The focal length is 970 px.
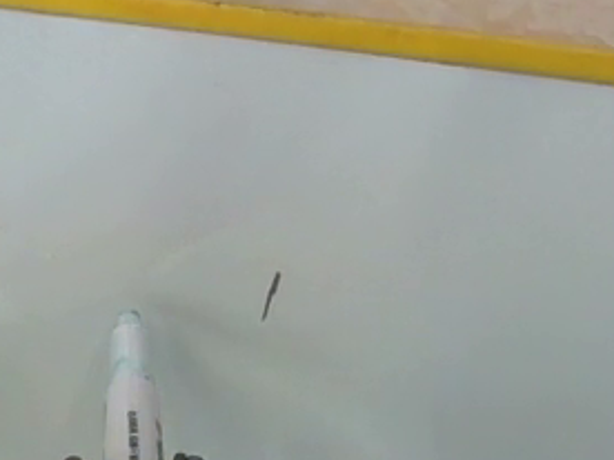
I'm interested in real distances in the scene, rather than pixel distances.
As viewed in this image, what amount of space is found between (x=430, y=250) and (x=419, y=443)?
0.143 ft

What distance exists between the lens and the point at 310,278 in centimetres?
20.1

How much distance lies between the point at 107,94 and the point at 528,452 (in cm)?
11.3

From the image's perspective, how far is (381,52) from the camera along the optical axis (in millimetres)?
185

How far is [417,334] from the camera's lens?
0.200 metres

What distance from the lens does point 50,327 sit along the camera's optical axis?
21.7 cm

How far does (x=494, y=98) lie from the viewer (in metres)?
0.183

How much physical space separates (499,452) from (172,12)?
0.112 meters

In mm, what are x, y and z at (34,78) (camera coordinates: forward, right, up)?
(201, -57, 32)

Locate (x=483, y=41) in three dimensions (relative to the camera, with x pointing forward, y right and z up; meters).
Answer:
(0.181, 0.030, 0.033)

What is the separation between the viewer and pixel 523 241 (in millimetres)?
189

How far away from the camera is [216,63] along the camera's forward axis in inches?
7.55

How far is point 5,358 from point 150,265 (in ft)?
0.152

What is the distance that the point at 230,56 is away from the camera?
191 millimetres

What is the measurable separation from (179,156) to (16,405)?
0.252 ft

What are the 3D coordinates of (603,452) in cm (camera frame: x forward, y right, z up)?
(19.6, 5.8, -4.4)

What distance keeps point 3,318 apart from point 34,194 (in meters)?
0.032

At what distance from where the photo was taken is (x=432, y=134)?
187mm
